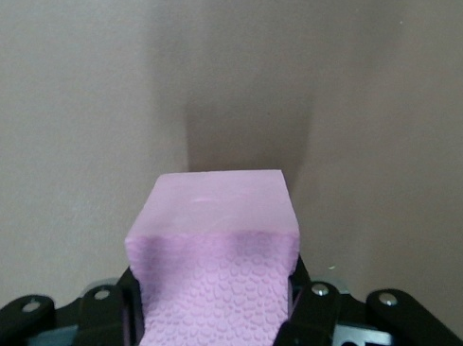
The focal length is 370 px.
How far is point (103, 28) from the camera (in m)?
0.20
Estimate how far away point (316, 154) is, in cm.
23.3
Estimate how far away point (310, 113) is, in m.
0.23
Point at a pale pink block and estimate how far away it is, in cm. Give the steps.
Pixel: (211, 242)
Endpoints: (129, 258), (296, 258)
Size in the image = 296 − 129 = 167 px
True size ≈ 5.6 cm
Depth = focal length × true size / size in the image = 370 × 5.6 / 167 = 12.4 cm
